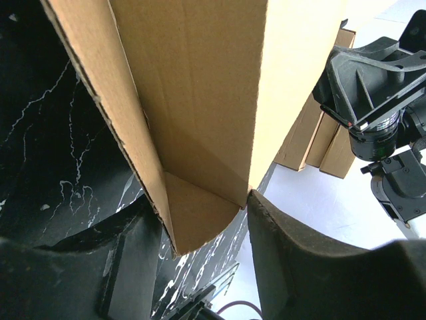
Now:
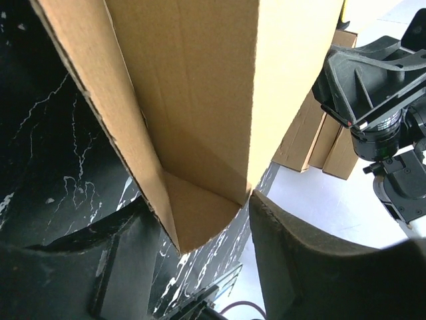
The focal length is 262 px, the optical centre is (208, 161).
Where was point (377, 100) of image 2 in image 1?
[378, 100]
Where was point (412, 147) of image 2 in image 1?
[409, 146]
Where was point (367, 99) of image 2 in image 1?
[367, 100]
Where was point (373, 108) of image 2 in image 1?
[373, 108]
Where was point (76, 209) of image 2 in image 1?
[73, 214]
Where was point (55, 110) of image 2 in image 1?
[51, 110]
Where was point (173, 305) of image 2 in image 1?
[171, 307]
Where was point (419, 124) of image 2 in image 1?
[416, 124]
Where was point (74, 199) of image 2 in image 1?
[71, 204]
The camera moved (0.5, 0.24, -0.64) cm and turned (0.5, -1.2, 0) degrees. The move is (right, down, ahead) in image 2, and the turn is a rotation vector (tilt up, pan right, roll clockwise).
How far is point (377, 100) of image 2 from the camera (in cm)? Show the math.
In image 1: (378, 100)
Lens distortion: small
Corrected for the turn = (378, 100) rotated by (-0.5, 1.2, 0) degrees = (386, 102)
Parallax in x = 386 - 377 = 9 px, too small to triangulate
Depth ≈ 25.7 cm
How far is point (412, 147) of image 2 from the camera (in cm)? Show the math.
In image 1: (409, 146)
Lens distortion: too large to triangulate
Depth ≈ 34.6 cm
